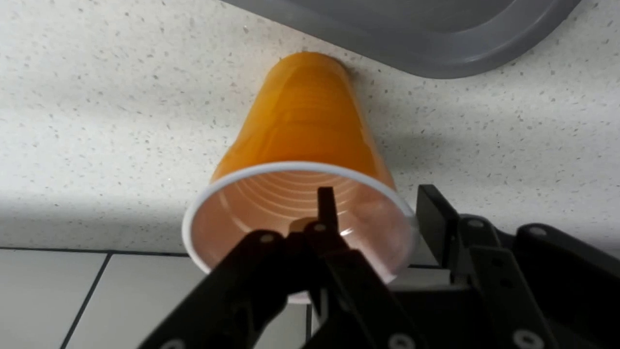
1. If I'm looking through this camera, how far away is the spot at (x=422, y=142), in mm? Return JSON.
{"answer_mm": 254}
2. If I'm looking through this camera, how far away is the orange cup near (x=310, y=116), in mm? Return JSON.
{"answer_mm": 144}
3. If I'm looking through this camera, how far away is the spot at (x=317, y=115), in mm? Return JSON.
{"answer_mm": 145}
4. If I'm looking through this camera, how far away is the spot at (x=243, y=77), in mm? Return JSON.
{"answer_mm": 221}
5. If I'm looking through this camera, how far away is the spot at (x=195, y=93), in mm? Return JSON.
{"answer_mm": 230}
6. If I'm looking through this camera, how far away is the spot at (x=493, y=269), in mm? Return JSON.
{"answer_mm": 90}
